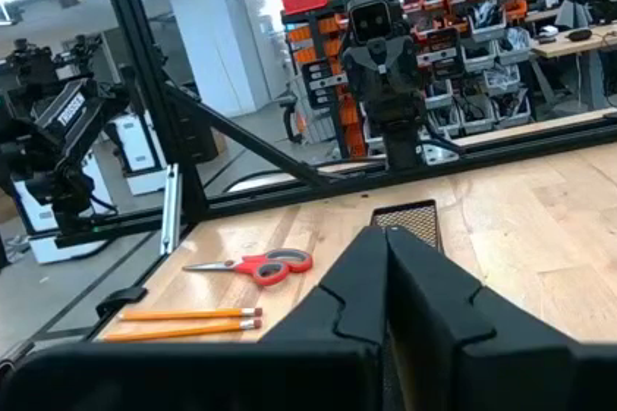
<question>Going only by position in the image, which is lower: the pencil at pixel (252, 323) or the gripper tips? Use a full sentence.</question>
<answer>The pencil at pixel (252, 323) is lower in the image.</answer>
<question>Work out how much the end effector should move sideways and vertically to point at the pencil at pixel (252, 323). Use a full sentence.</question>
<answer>Along its own axes, the gripper should go toward the pencil at pixel (252, 323) by 9.2 cm left and 25.1 cm down.</answer>
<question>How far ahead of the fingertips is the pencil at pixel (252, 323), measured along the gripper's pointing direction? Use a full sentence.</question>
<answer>Looking down the gripper's axis, the fingertips are behind the pencil at pixel (252, 323) by 27.7 cm.</answer>
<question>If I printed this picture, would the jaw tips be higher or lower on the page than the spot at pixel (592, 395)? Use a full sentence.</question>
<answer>In the picture, the jaw tips appear higher than the spot at pixel (592, 395).</answer>
